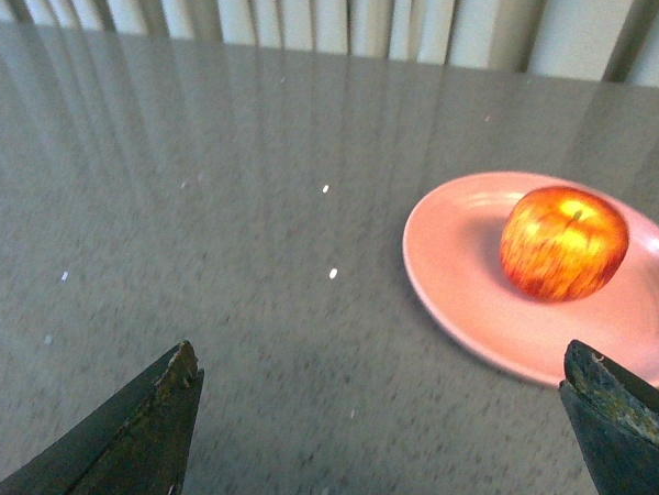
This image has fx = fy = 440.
Input: Depth comparison between pixel [45, 122] and pixel [542, 323]: which is farther?
Output: pixel [45, 122]
Input: Is pixel [31, 151] at less than 30 inches from the camera?
Output: Yes
Input: I want to know how far pixel [84, 18] is from the camera. (in inches) Round it. Digits only.
Output: 28
Input: i need the depth for pixel [179, 389]
(in inches) Round it. Digits only.
Output: 3
Input: Measure pixel [179, 389] to pixel [84, 18], straight line. (in inches) Round it. Digits only.
Output: 32
Input: Find the distance between pixel [133, 327] and the camera. (in inches) Round it. Digits only.
Output: 11
